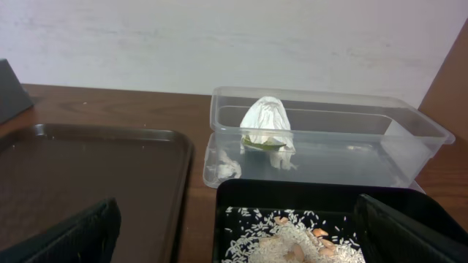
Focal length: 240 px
The along-axis distance from the fingertips to the brown tray at <72, 165> works out to 0.219 meters.
The left/right gap between the gripper fingers and the brown tray at <72, 165> measures 0.236 meters left.
The gap between the jaw tips and the black tray at <268, 196> is about 0.221 meters.
